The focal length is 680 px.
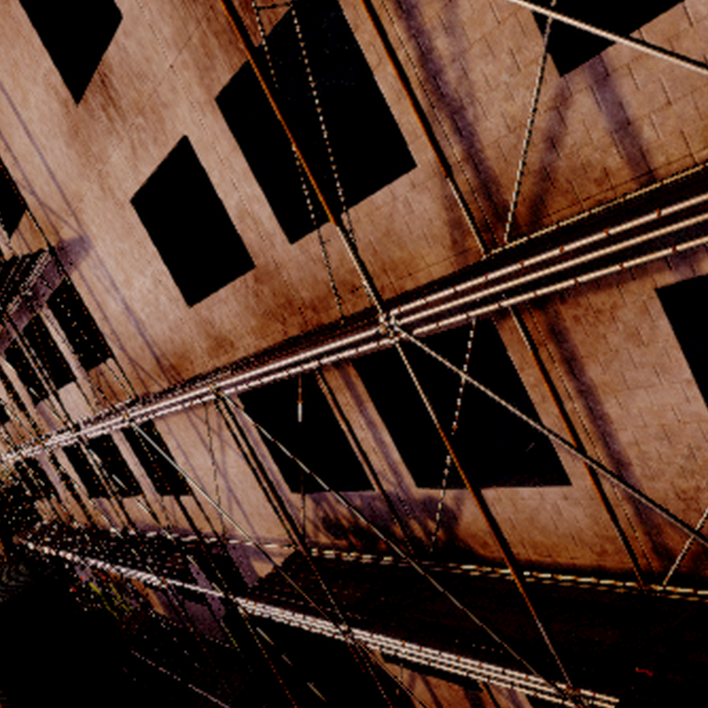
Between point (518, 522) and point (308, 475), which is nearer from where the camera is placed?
point (518, 522)

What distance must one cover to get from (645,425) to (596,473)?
82 cm

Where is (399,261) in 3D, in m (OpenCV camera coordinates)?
(0.57, -1.10, 8.06)

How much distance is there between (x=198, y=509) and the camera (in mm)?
17977

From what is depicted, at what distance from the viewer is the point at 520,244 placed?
6.64 metres

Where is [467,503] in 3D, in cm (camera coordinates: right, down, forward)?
(159, 206, 929)

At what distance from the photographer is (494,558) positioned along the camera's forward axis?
9.40m

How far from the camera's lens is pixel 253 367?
8.34 metres

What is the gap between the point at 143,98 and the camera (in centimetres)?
1065

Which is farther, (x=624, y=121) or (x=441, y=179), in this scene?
(x=441, y=179)

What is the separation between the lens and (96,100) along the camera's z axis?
11.8 meters

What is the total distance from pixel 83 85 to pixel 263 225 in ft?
17.6

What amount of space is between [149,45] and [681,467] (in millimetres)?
8910

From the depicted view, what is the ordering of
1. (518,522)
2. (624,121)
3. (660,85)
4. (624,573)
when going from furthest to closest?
1. (518,522)
2. (624,573)
3. (624,121)
4. (660,85)

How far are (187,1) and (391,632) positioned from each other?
339 inches

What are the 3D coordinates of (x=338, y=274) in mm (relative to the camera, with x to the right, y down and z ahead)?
(-182, -1063, 9067)

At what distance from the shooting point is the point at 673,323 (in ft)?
19.2

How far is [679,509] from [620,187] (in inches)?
133

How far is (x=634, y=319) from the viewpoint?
19.9ft

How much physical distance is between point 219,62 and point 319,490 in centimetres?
737

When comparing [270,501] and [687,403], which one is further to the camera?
[270,501]

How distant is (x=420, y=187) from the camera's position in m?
7.28

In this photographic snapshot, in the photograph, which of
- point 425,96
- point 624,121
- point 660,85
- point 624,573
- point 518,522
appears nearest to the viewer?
point 660,85
